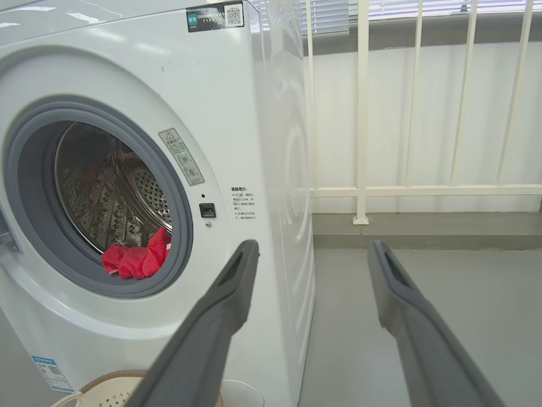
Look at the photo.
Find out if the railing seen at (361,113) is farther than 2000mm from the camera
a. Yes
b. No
b
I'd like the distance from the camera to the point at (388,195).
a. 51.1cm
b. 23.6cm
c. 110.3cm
c
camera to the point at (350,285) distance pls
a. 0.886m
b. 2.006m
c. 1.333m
a
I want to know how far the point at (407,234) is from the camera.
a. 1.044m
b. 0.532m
a
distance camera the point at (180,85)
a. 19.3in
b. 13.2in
b
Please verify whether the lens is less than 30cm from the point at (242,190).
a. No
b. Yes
a
